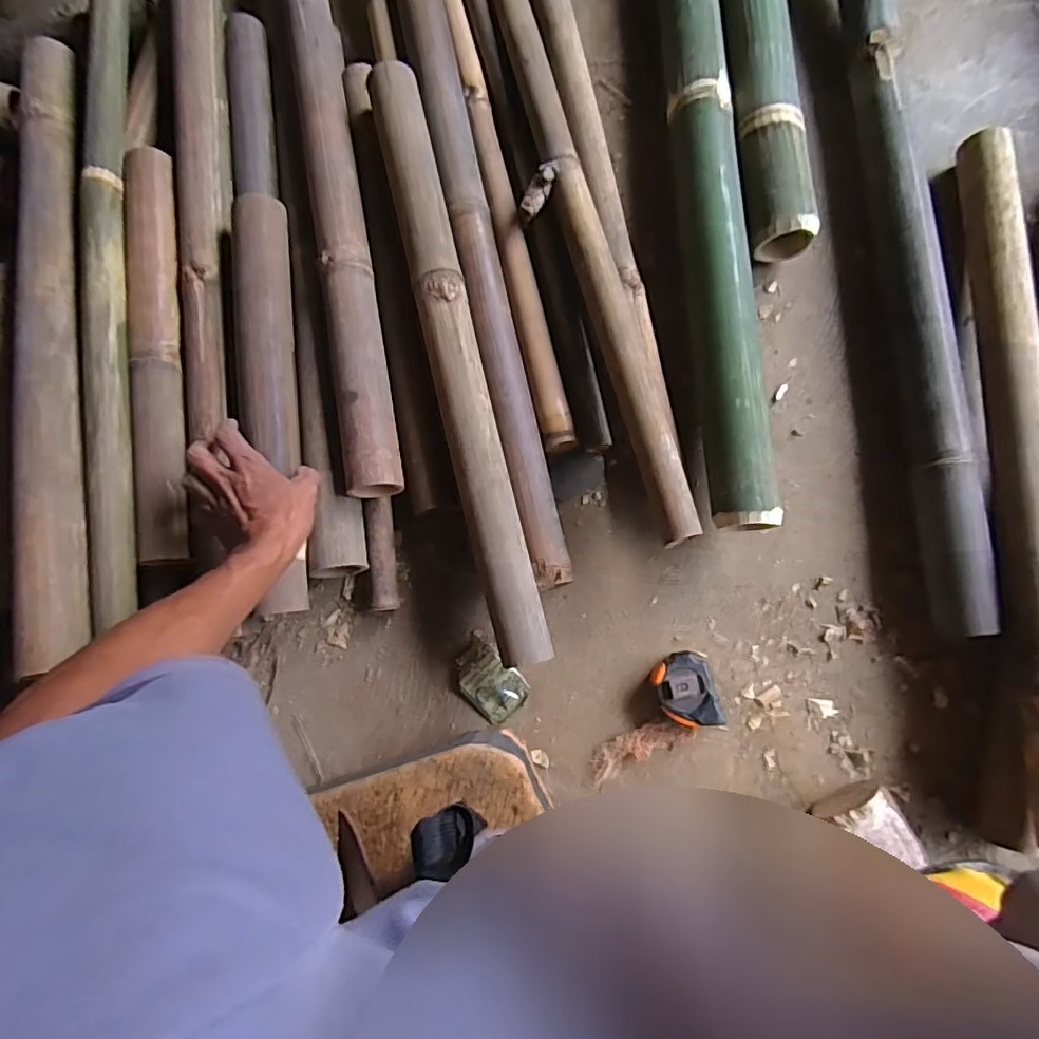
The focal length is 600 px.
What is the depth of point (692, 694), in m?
0.561
